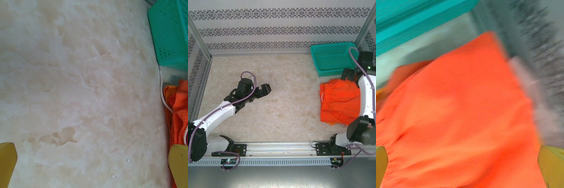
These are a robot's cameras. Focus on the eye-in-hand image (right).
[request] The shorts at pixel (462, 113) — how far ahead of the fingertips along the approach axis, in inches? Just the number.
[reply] 4
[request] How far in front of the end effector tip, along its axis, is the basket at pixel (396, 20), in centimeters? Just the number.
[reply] 29
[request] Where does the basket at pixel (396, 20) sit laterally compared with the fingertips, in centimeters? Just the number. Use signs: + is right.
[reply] -14
